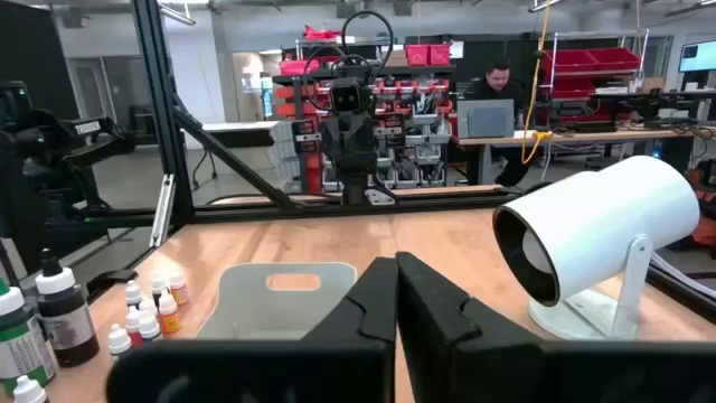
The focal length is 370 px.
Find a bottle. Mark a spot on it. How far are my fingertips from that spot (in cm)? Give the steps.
Where the fingertips would meet: at (395, 267), depth ≈ 10.9 cm
Bottle: at (63, 308), depth ≈ 34.3 cm
Ahead = object depth − fingertip depth = 34.3 − 10.9 = 23.4 cm
Right of the fingertips ≈ -29.2 cm
Down from the fingertips ≈ 7.9 cm
Total distance = √(ahead² + right² + down²) = √(23.4² + (-29.2)² + 7.9²) = 38.2 cm
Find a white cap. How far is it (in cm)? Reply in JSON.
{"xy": [120, 341], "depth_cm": 34.3}
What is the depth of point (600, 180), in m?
0.347
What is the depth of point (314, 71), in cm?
239.8
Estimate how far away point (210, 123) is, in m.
4.521
